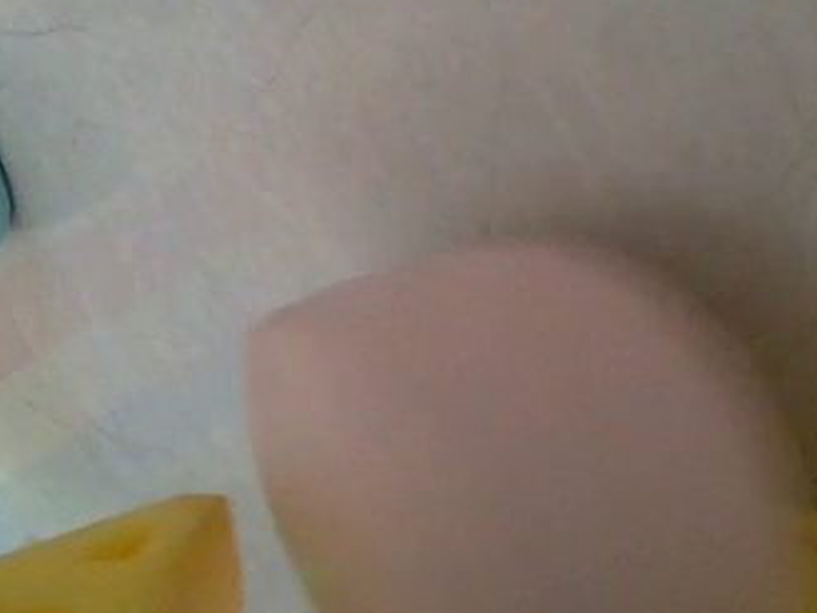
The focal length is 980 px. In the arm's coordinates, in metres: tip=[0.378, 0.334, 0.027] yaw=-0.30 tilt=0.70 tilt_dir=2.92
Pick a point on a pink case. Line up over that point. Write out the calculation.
Pink case: at (521, 497)
Spot straight below the gripper: (573, 447)
Error right in the picture ≈ 0.013 m (measured in the arm's xy plane; from this camera angle, the point appears left of the landing spot)
Error up in the picture ≈ 0.024 m (measured in the arm's xy plane; from this camera angle, the point appears below the landing spot)
Picture right, in the arm's axes = (cos(yaw), sin(yaw)) = (cos(-0.30), sin(-0.30)) = (0.955, -0.296)
Picture up, in the arm's axes = (-sin(yaw), cos(yaw)) = (0.296, 0.955)
Move = error right × picture right + error up × picture up = 0.013 × (0.955, -0.296) + 0.024 × (0.296, 0.955) = (0.020, 0.019) m
New position = tip + move = (0.378, 0.334) + (0.020, 0.019) = (0.398, 0.353) m
Distance to move = √(0.020² + 0.019²) = 0.028 m
Already lined up (within 0.02 m)? 0.028 ≥ 0.02, so no
